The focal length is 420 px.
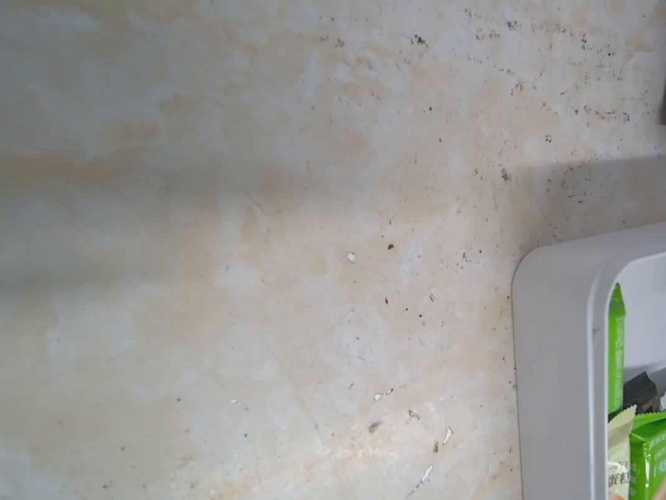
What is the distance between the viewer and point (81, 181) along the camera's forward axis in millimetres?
157

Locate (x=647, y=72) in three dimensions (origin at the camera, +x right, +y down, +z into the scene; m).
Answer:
(0.187, -0.098, 0.231)

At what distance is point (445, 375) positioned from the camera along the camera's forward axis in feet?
0.67

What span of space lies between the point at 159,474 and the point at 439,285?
0.14 meters

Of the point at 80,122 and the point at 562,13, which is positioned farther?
the point at 562,13

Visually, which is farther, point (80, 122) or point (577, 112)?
point (577, 112)

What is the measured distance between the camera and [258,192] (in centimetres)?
17.3

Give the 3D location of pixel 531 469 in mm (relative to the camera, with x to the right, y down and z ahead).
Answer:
(112, 116, 215)

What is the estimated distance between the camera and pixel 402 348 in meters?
0.20

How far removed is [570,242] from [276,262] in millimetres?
155

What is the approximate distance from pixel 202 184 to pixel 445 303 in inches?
4.73

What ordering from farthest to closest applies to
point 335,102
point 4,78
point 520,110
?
point 520,110 > point 335,102 > point 4,78

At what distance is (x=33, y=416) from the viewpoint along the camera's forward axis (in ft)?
0.52

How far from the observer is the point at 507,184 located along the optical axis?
20.7cm

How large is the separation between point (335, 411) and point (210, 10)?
15.9cm

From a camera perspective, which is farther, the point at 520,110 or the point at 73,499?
the point at 520,110

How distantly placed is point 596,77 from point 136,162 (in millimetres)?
229

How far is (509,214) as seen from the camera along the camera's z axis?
209 mm

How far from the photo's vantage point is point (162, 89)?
0.16m

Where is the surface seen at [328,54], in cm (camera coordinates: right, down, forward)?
(0.0, -7.4, 17.7)

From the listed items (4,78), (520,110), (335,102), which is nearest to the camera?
(4,78)

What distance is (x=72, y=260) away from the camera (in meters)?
0.16

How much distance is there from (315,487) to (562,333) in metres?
0.13
